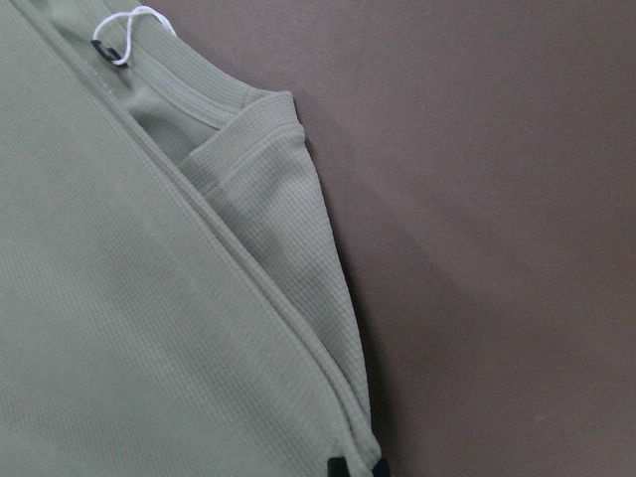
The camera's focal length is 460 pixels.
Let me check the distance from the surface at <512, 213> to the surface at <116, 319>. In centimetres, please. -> 18.2
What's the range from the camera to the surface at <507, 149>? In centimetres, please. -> 19.3
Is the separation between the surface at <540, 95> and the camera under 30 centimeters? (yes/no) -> yes
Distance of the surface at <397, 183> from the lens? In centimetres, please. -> 20.1
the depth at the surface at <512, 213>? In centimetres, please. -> 19.1
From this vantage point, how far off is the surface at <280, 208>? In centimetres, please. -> 21.3
